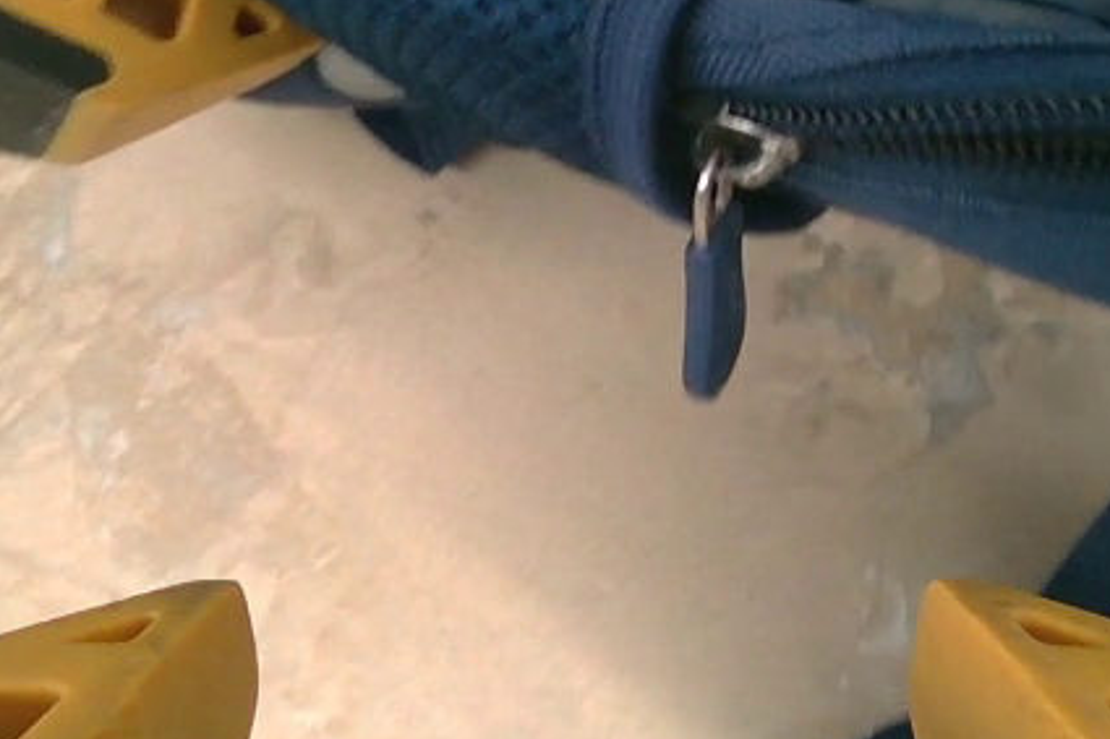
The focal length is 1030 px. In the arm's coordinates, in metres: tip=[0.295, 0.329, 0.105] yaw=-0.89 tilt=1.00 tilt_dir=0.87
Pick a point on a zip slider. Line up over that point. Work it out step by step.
Zip slider: at (743, 155)
Spot straight below the gripper: (740, 720)
Offset right in the image ≈ 0.019 m
Offset up in the image ≈ 0.043 m
Image right, in the arm's axes = (cos(yaw), sin(yaw)) = (cos(-0.89), sin(-0.89)) = (0.629, -0.777)
Image up, in the arm's axes = (-sin(yaw), cos(yaw)) = (0.777, 0.629)
Move = offset right * image right + offset up * image up = 0.019 * (0.629, -0.777) + 0.043 * (0.777, 0.629) = (0.045, 0.012) m
New position = tip + move = (0.295, 0.329) + (0.045, 0.012) = (0.340, 0.341) m
Distance to move = sqrt(0.045^2 + 0.012^2) = 0.047 m
Lined up before moving (within 0.02 m)? 0.047 >= 0.02, so no
